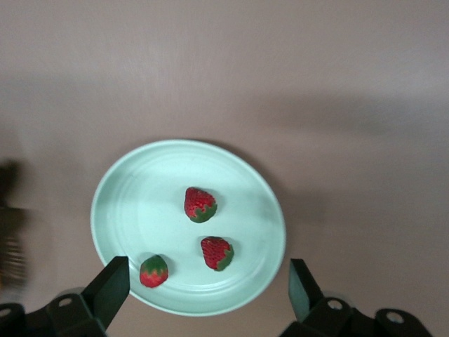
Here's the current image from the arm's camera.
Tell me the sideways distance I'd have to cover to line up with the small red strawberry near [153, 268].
left by 6.9 centimeters
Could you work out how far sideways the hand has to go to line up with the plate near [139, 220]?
left by 8.6 centimeters
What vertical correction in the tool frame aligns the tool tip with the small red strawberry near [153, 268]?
down by 5.3 centimeters
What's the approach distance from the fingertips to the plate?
13.4 centimeters
